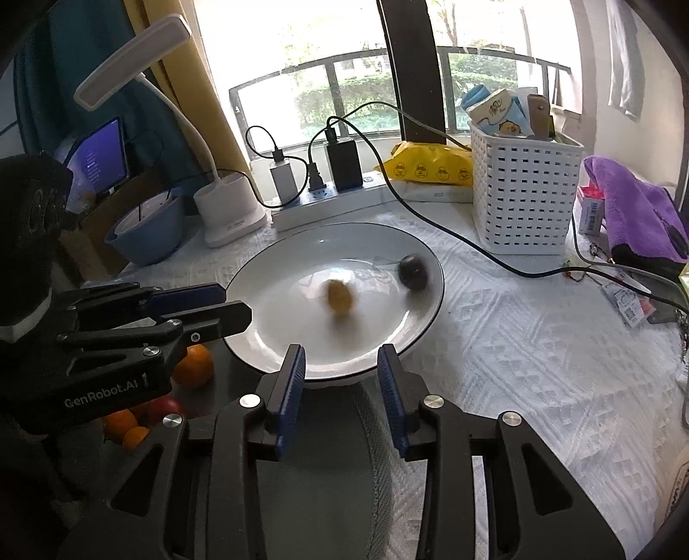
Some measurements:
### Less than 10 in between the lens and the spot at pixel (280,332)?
Yes.

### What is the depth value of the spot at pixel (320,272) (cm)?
The depth is 25.1 cm.

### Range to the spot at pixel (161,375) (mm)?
Roughly 77 mm from the viewpoint.

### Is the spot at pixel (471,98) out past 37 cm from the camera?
No.

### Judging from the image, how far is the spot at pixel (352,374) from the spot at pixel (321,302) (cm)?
9.5 cm

